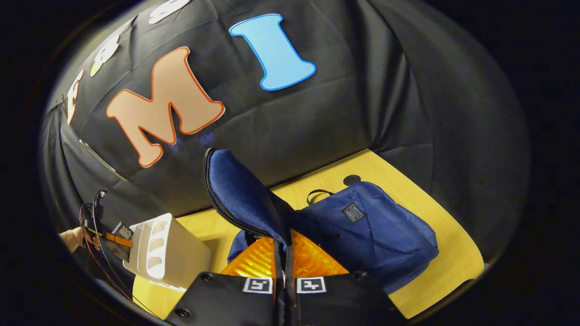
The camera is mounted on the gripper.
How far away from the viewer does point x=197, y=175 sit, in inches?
18.3 in
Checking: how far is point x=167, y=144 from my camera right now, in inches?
14.9 in
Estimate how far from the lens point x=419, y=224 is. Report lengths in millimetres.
229 mm
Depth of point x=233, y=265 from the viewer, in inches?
3.2 in
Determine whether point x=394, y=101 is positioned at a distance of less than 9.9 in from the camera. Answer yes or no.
no
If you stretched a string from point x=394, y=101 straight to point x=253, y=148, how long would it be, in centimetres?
47.4 cm
